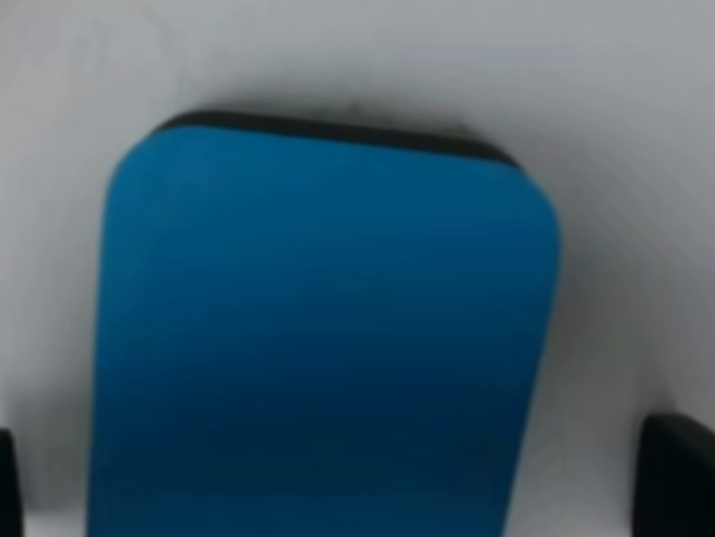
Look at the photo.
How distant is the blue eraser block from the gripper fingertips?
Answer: 1.5cm
